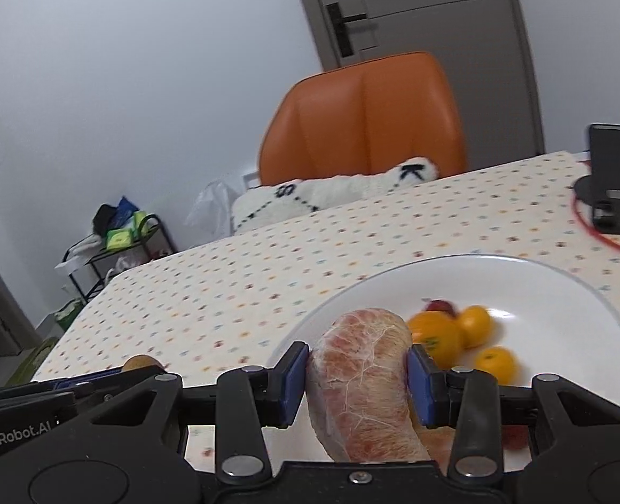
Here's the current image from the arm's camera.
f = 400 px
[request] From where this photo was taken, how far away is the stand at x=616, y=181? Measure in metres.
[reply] 0.280 m.
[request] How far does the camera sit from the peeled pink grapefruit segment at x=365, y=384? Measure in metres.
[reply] 0.115 m, roughly.
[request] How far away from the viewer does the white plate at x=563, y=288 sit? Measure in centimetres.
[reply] Roughly 20.4 cm from the viewpoint.
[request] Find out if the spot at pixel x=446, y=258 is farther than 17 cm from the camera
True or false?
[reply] True
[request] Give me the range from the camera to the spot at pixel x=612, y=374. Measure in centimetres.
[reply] Maybe 14.7 cm.
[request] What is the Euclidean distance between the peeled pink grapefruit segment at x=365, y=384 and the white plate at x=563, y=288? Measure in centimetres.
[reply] It's about 16.3 cm.
